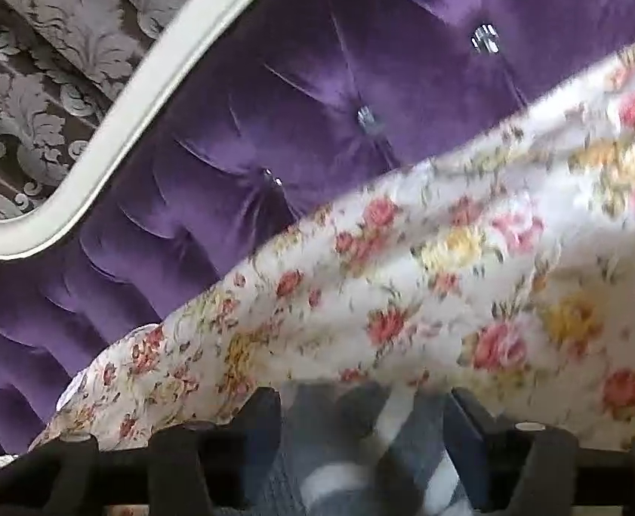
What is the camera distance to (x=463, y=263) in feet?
0.824

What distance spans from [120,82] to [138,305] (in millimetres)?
207

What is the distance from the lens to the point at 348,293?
0.305 meters

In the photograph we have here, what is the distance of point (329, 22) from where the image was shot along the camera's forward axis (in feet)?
1.081

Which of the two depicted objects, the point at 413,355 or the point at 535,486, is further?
the point at 413,355

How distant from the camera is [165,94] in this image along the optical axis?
414 millimetres

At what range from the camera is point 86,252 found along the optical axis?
1.671 feet

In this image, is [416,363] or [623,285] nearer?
[623,285]

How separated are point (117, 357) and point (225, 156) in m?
0.240

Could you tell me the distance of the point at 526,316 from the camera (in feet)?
0.661

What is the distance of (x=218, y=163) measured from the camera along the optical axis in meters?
0.399

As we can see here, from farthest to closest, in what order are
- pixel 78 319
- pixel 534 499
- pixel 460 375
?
1. pixel 78 319
2. pixel 460 375
3. pixel 534 499

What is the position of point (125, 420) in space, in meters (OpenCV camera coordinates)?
(-0.150, 0.124, 0.407)

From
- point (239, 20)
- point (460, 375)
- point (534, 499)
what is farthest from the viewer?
point (239, 20)

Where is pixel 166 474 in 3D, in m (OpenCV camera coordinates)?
(-0.023, 0.032, 0.078)

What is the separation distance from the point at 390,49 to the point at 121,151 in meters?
0.251

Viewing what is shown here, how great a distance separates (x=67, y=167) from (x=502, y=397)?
18.96 inches

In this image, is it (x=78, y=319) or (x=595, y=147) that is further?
(x=78, y=319)

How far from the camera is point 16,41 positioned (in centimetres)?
43.0

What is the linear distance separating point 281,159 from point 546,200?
0.660 ft

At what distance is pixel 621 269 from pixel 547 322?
1.33 inches

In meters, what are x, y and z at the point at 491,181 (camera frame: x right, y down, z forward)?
(0.089, -0.039, 0.277)

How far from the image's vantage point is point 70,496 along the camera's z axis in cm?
7.1
